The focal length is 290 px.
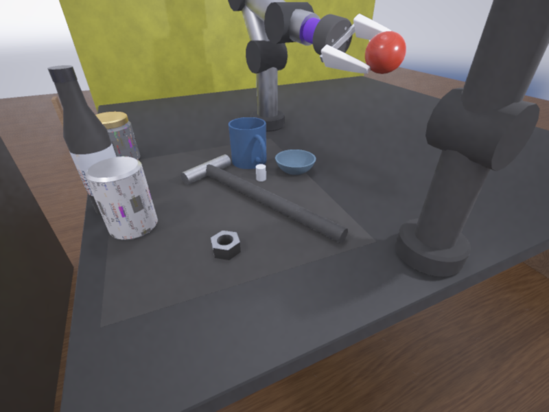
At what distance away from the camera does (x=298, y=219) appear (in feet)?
1.560

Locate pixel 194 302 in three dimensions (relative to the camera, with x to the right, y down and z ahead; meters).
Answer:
(-0.098, 0.119, 0.362)

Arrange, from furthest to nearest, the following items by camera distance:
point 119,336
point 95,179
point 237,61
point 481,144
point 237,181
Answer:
point 237,61
point 237,181
point 95,179
point 119,336
point 481,144

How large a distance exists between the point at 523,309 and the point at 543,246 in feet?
3.207

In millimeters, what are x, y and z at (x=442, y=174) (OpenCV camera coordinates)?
(197, -37, 345)

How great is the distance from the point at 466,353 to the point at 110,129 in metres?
1.281

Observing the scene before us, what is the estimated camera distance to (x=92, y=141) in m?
0.441

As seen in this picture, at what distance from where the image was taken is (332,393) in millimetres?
920

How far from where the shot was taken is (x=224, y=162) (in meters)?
0.636

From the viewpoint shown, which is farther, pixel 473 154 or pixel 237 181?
pixel 237 181

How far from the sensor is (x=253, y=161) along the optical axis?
641 mm

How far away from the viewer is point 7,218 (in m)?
0.914

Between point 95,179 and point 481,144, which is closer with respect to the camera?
point 481,144

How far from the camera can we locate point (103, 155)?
45.9 centimetres

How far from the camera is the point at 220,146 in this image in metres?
0.750

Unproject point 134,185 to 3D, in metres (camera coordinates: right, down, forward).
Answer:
(-0.199, -0.030, 0.418)

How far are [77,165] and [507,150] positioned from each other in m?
0.566

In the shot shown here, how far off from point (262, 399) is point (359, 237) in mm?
727

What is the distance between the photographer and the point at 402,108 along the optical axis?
1011 millimetres

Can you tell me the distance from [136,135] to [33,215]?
0.630 metres

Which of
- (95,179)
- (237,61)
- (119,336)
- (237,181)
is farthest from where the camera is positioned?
(237,61)

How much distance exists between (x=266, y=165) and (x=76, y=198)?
1.699 m

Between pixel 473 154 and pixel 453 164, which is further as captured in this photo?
pixel 453 164
